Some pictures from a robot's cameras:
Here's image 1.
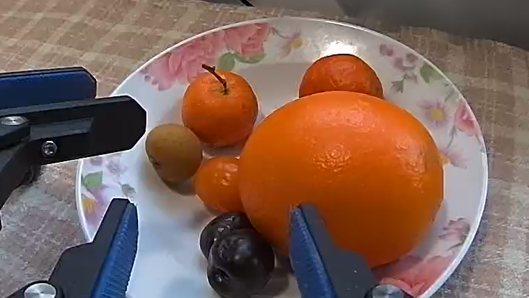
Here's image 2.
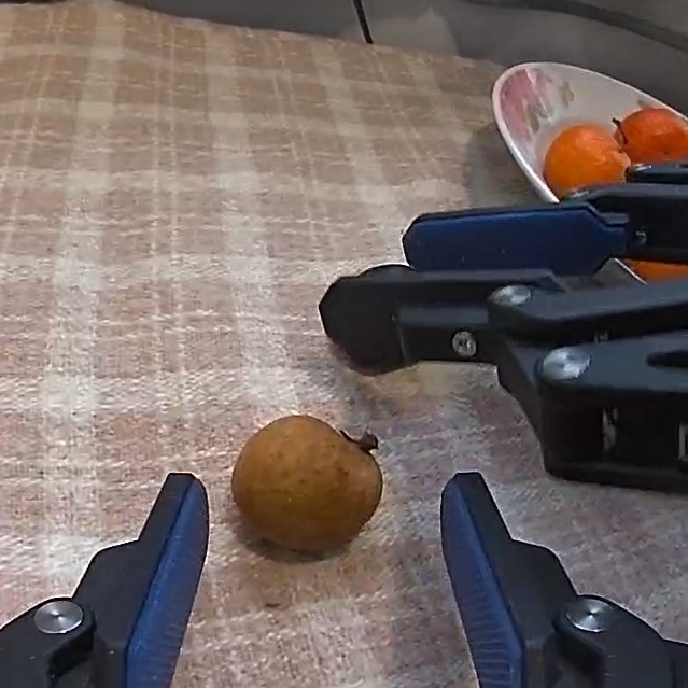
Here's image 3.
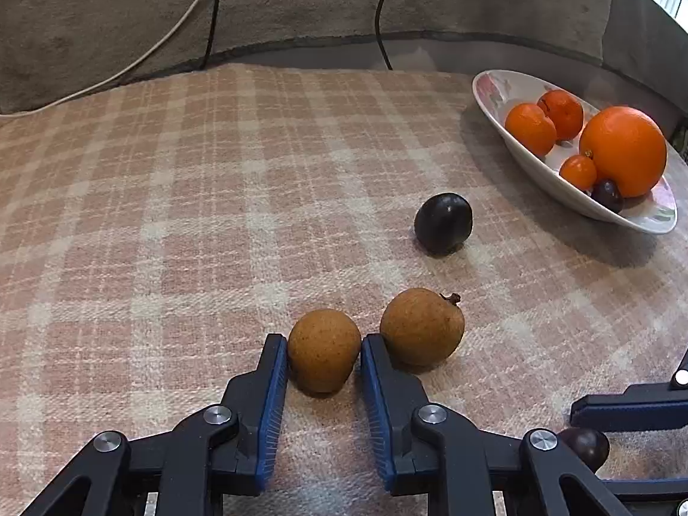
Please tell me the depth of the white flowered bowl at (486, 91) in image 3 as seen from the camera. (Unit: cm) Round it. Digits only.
22
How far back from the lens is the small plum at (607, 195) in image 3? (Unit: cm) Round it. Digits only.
18
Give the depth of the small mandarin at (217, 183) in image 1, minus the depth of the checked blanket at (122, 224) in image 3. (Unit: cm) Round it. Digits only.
3
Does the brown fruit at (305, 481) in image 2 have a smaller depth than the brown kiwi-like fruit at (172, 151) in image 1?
Yep.
